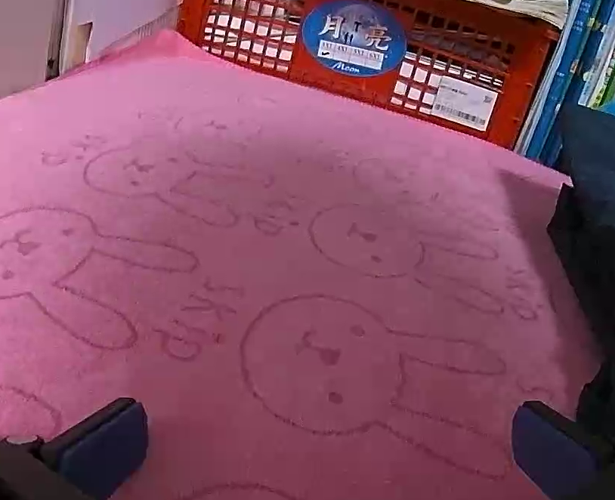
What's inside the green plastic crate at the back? The plastic crate at the back is red, not green, and its contents can't be made out clearly.
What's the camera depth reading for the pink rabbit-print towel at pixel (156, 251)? 0.230 meters
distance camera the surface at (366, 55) 0.526 meters
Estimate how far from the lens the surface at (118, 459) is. 0.119 meters
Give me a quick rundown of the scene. A pink cloth with outlined rabbit heads and lettering covers most of the view, with two dark gripper fingertips at the bottom corners. Behind it is a red plastic crate with a blue oval label and a white barcode sticker. Blue-edged books or folders stand at the upper right, above some dark material at the right edge.
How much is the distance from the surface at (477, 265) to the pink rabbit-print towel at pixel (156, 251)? 0.163 meters
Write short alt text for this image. A gripper's view over a pink cloth printed with bunny faces, with a plastic crate and some upright books or folders behind it.
